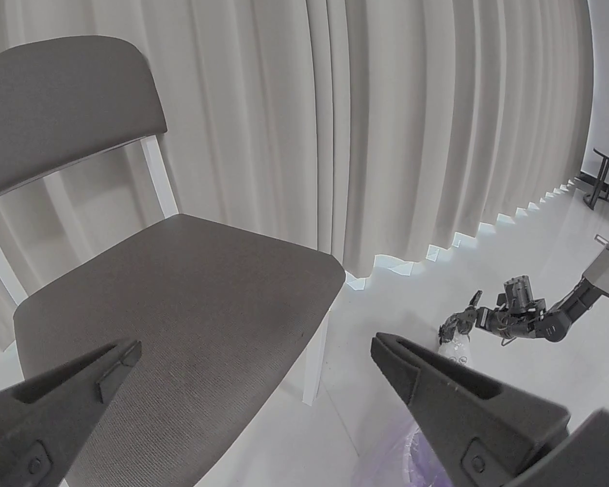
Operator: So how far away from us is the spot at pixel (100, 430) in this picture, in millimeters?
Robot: It's roughly 134 millimetres from the lens.
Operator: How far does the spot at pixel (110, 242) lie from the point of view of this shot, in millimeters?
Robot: It's about 511 millimetres away.
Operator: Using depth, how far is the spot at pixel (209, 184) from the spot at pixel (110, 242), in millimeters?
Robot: Around 299 millimetres, point to point.
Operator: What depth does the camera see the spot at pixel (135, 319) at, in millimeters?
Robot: I'd say 239 millimetres.
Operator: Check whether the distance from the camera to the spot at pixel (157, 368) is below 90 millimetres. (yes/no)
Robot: No
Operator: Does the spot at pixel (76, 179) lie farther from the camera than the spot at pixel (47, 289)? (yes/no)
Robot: Yes
